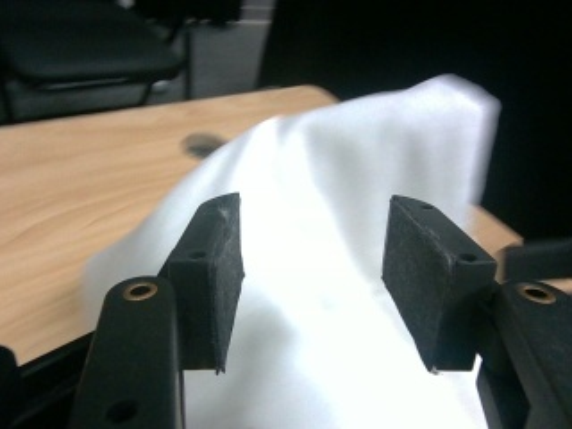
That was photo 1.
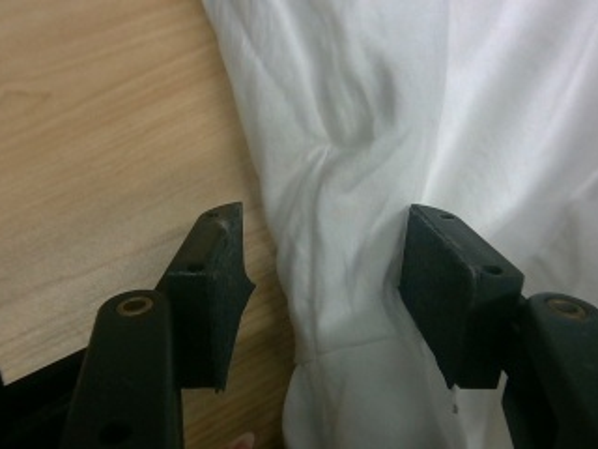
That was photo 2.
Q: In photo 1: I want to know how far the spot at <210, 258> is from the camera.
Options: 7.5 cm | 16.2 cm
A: 7.5 cm
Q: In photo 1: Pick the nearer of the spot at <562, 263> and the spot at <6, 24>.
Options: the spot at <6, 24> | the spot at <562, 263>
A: the spot at <562, 263>
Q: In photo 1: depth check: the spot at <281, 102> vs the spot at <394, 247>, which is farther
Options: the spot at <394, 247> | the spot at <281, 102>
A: the spot at <281, 102>
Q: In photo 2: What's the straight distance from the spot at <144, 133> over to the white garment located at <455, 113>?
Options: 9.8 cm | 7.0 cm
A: 9.8 cm
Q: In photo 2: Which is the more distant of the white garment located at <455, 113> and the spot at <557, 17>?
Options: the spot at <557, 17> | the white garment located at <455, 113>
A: the spot at <557, 17>
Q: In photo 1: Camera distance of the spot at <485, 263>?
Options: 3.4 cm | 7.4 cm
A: 7.4 cm
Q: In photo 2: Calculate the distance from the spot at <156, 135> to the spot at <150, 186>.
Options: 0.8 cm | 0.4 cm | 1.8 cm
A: 1.8 cm
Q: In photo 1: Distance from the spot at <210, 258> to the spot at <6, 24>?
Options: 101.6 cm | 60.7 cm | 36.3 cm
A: 101.6 cm
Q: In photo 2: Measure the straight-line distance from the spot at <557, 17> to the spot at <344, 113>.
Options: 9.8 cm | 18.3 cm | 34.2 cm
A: 9.8 cm
